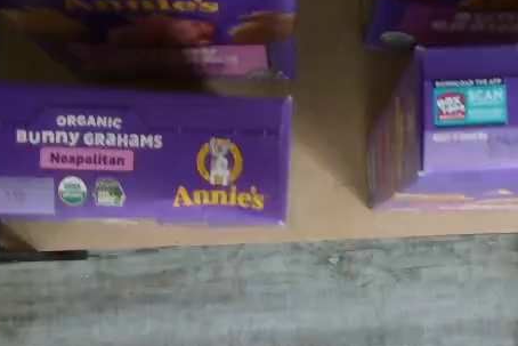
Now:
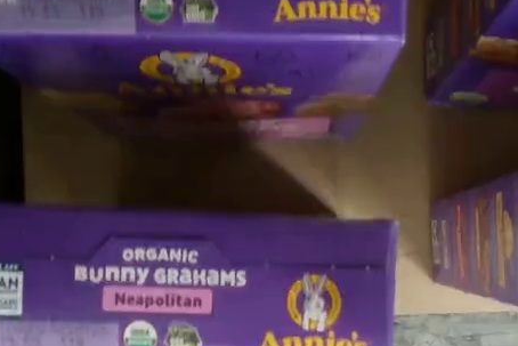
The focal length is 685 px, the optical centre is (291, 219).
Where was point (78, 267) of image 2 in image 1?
[19, 131]
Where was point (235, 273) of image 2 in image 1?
[153, 137]
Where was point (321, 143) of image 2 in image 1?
[265, 83]
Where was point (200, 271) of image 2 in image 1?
[123, 135]
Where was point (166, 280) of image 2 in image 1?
[93, 142]
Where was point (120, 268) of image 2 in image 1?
[54, 132]
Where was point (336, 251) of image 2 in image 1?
[237, 119]
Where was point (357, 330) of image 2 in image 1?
[255, 185]
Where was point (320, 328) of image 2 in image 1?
[224, 183]
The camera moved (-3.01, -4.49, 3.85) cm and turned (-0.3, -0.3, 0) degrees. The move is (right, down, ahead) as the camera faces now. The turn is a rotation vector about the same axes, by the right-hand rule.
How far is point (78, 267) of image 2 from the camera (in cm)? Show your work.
Match in image 1: (19, 131)
Lens distortion: small
Without the rotation = (19, 131) rotated by (0.3, 0.3, 0) degrees = (23, 128)
Shift in y = 128 - 267 = -139 px
Pixels from centre = 128 - 219 = -91 px
Depth = (focal length * move down - pixels from centre * move ahead) / shift = (685 * (-4.49) - (-91) * 3.85) / (-139) = (-3075.65 - (-350.35)) / (-139) = -2725.3 / (-139) = 19.6 cm
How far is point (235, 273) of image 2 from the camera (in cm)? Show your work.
Match in image 1: (153, 137)
Lens distortion: small
Without the rotation = (153, 137) rotated by (0.3, 0.3, 0) degrees = (157, 133)
Shift in y = 133 - 273 = -140 px
Pixels from centre = 133 - 219 = -86 px
Depth = (focal length * move down - pixels from centre * move ahead) / shift = (685 * (-4.49) - (-86) * 3.85) / (-140) = (-3075.65 - (-331.1)) / (-140) = -2744.55 / (-140) = 19.6 cm
